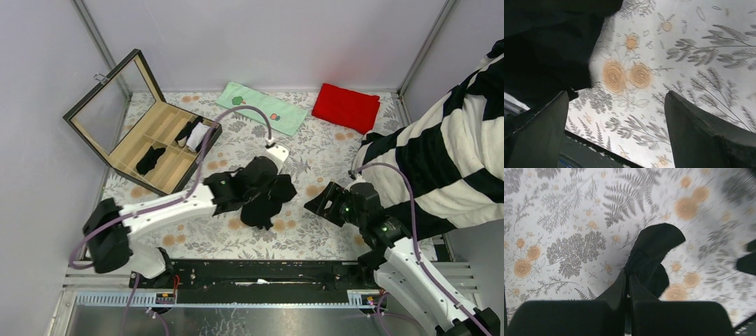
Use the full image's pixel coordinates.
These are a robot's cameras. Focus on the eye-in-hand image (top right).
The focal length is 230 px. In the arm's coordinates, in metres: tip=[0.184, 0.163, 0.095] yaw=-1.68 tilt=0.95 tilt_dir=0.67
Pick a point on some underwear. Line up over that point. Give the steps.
Underwear: at (518, 20)
Spot straight below the gripper: (685, 66)
Offset right in the image ≈ -0.095 m
Offset up in the image ≈ 0.044 m
Image right, in the arm's axes = (cos(yaw), sin(yaw)) = (cos(-1.68), sin(-1.68)) = (-0.109, -0.994)
Image up, in the arm's axes = (-sin(yaw), cos(yaw)) = (0.994, -0.109)
Move = offset right × image right + offset up × image up = -0.095 × (-0.109, -0.994) + 0.044 × (0.994, -0.109) = (0.054, 0.090) m
Target = tip + move = (0.184, 0.163) + (0.054, 0.090) = (0.238, 0.253) m
Length of the move = √(0.054² + 0.090²) = 0.105 m
Lined up to begin with (within 0.02 m)? 0.105 ≥ 0.02, so no
